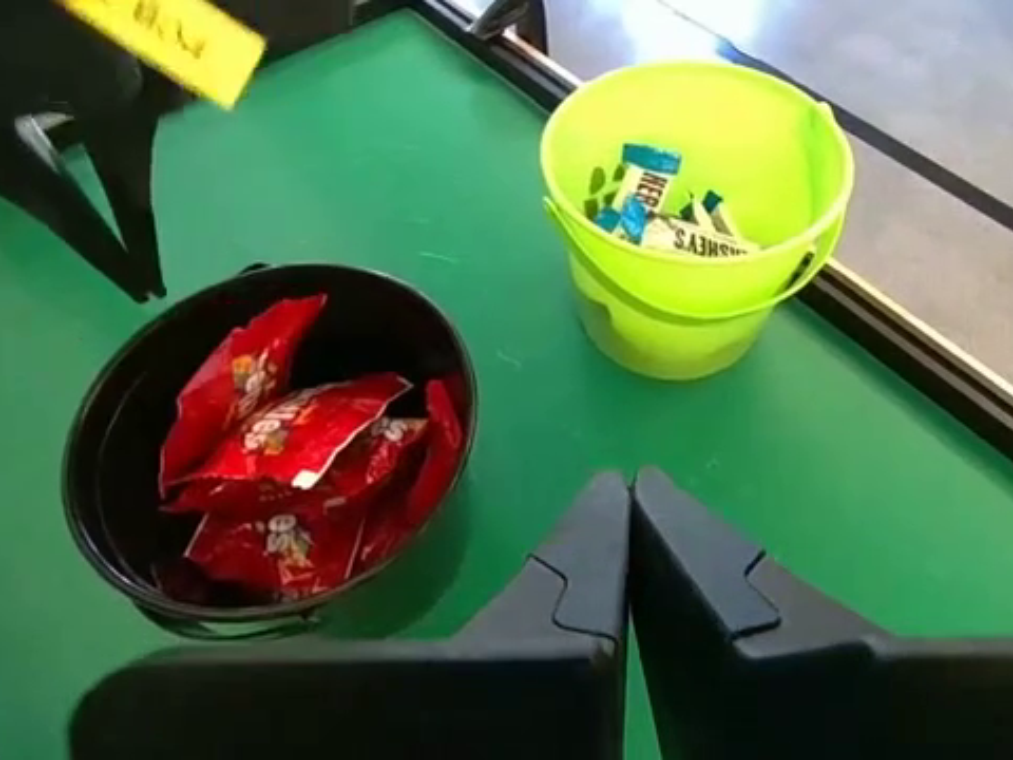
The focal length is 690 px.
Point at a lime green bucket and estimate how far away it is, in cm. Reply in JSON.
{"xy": [674, 307], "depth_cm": 31.2}
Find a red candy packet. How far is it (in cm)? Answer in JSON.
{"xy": [239, 378], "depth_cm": 27.9}
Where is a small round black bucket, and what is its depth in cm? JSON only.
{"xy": [378, 330], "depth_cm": 29.6}
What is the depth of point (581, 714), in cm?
3.4
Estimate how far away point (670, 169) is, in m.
0.38
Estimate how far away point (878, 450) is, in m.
0.36
